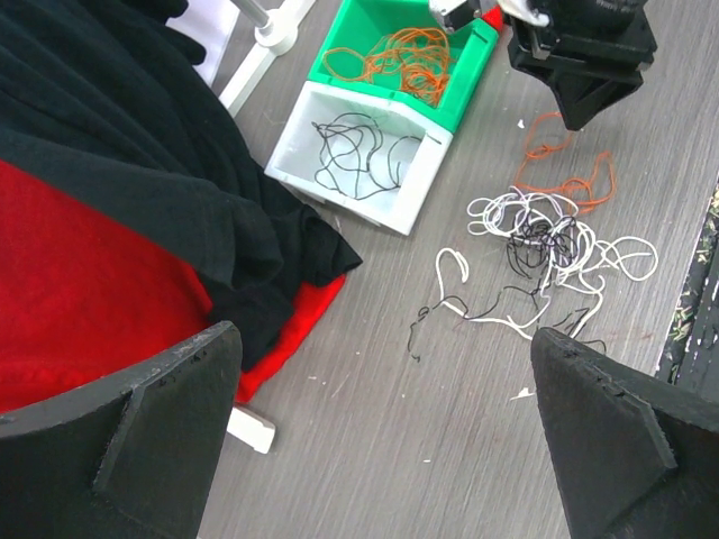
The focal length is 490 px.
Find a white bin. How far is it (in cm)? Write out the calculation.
Position in the image: (390, 208)
Opposite edges: (336, 203), (384, 99)
Apparent size = sqrt((384 - 336)^2 + (203 - 99)^2) = 115 px
Real size: about 12.0 cm
Distance from the camera = focal length * real size / apparent size = 490 * 12.0 / 115 = 51.1 cm
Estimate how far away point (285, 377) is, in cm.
59.0
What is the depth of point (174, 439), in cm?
10.3
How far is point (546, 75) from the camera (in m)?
0.342
